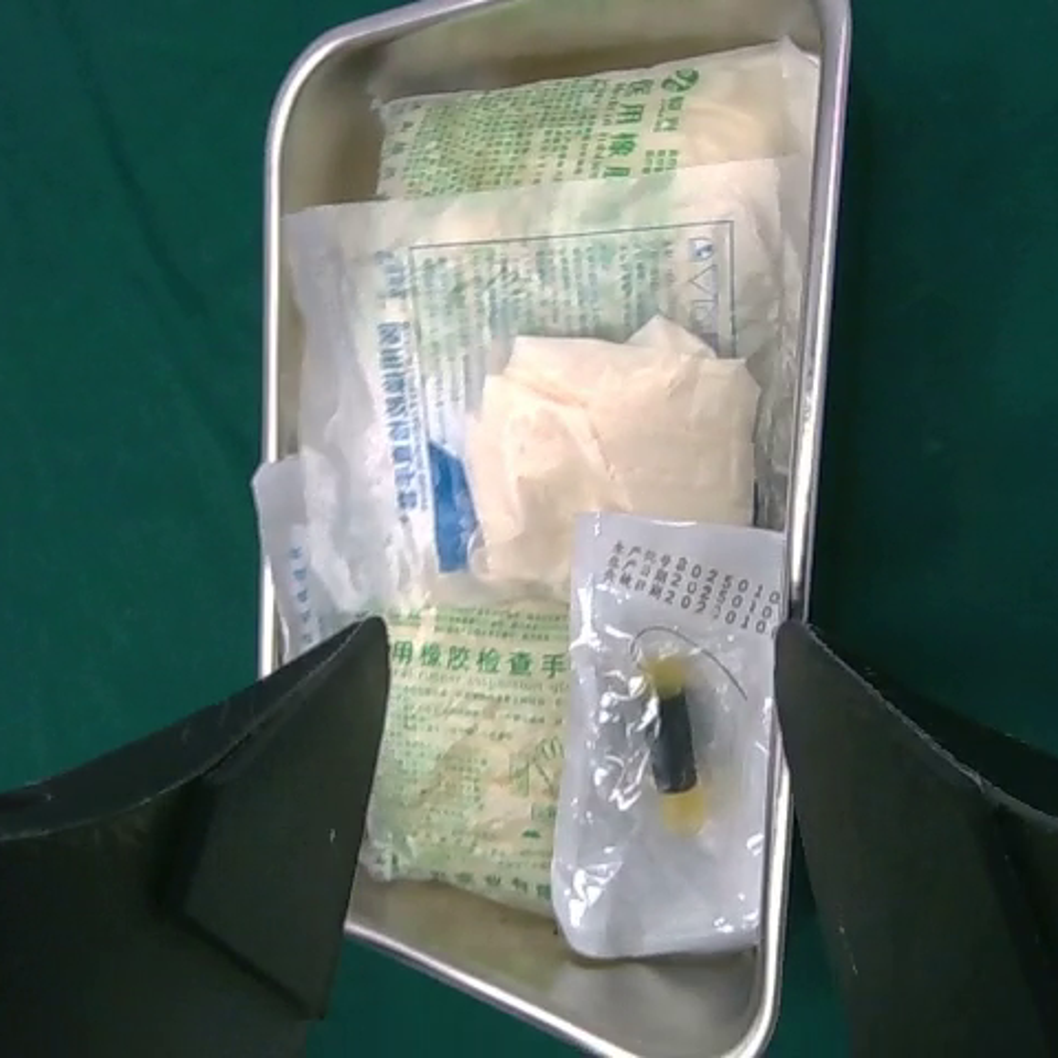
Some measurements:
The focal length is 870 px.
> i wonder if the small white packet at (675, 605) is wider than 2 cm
Yes.
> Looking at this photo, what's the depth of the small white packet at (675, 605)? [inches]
7.1 in.
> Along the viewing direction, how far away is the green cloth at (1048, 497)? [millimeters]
175 mm.
